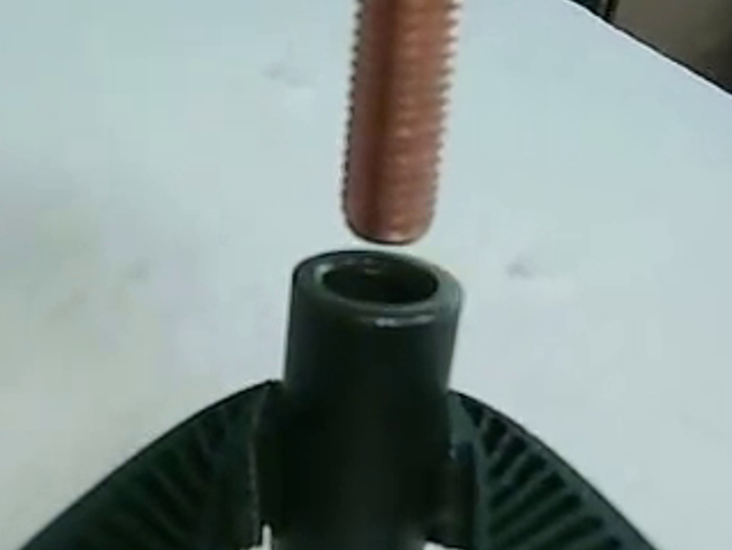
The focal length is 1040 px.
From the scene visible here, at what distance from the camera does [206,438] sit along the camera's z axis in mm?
123

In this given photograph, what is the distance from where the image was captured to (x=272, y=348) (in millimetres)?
301

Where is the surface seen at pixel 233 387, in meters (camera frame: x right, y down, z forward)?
(-0.036, 0.031, 0.287)

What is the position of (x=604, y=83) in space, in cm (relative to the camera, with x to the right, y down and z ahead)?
(11.2, -9.0, 48.5)

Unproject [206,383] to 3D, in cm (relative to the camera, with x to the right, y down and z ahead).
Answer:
(-4.4, 3.0, 28.5)

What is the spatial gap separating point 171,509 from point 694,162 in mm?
377

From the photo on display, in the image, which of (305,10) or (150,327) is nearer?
(150,327)

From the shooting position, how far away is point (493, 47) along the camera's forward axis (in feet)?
1.605

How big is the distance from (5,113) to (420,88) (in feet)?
0.989

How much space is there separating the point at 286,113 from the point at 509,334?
13.6cm

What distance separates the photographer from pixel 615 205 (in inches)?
15.79

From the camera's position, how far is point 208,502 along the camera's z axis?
0.111 meters

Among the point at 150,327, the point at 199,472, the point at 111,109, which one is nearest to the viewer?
the point at 199,472

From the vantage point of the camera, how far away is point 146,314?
30.2 cm

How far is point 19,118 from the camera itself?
1.197 ft

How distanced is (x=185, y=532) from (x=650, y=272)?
0.292 metres

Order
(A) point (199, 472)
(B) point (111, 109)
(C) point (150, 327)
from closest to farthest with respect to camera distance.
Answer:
(A) point (199, 472)
(C) point (150, 327)
(B) point (111, 109)

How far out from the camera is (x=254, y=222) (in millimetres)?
346

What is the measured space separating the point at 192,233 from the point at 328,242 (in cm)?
4.4

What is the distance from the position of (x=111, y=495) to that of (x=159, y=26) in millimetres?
356

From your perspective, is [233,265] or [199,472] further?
[233,265]

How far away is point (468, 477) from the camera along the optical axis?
12.2cm

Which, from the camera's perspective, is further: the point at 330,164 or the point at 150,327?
the point at 330,164
